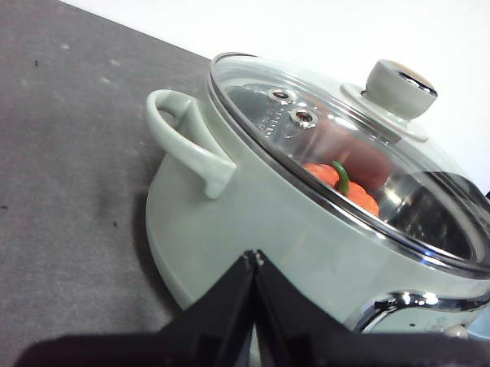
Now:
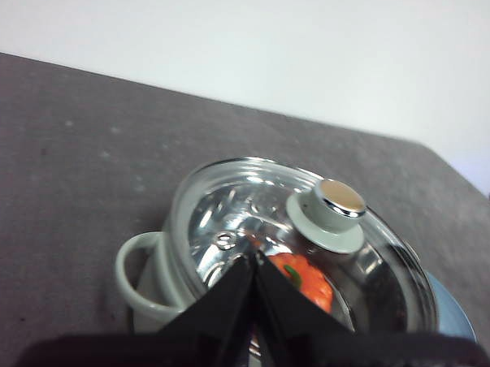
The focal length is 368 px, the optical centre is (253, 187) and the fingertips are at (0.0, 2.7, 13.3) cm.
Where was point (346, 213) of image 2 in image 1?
[422, 87]
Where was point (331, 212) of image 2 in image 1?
[404, 84]
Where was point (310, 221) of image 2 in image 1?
[374, 103]
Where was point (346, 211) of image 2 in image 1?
[422, 85]
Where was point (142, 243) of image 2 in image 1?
[172, 103]
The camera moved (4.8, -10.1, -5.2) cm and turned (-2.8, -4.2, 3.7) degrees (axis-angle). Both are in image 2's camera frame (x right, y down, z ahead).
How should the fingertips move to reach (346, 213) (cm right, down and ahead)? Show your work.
Match in image 1: (422, 87)
Lens distortion: small
Corrected for the turn = (422, 87) rotated by (2.8, 4.2, -3.7) degrees = (451, 51)
Parallax in y = 51 - 213 = -162 px
Pixels from centre = 51 - 187 = -136 px
Depth = (focal length * move down - pixels from centre * move ahead) / parallax = (368 * (-10.1) - (-136) * (-5.2)) / (-162) = (-3716.8 - 707.2) / (-162) = -4424 / (-162) = 27.3 cm
Right of the camera = (x - centre x) * depth / focal length = (346 - 253) * 27.3 / 368 = 6.9 cm
Down from the camera = (y - centre y) * depth / focal length = (213 - 187) * 27.3 / 368 = 1.9 cm
Offset = (right, down, depth) - fingertips = (6.9, 1.9, 27.3) - (0.0, 2.7, 13.3) = (6.9, -0.8, 14.0) cm
Between the fingers? no
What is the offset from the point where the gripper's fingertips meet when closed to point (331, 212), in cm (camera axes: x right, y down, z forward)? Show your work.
Match in image 1: (404, 84)
Lens distortion: small
Corrected for the turn = (404, 84) rotated by (2.8, 4.2, -3.7) degrees = (431, 50)
Parallax in y = 50 - 212 = -162 px
Pixels from centre = 50 - 187 = -137 px
Depth = (focal length * move down - pixels from centre * move ahead) / parallax = (368 * (-10.1) - (-137) * (-5.2)) / (-162) = (-3716.8 - 712.4) / (-162) = -4429.2 / (-162) = 27.3 cm
Right of the camera = (x - centre x) * depth / focal length = (331 - 253) * 27.3 / 368 = 5.8 cm
Down from the camera = (y - centre y) * depth / focal length = (212 - 187) * 27.3 / 368 = 1.9 cm
Offset = (right, down, depth) - fingertips = (5.8, 1.9, 27.3) - (0.0, 2.7, 13.3) = (5.8, -0.8, 14.0) cm
Between the fingers? no
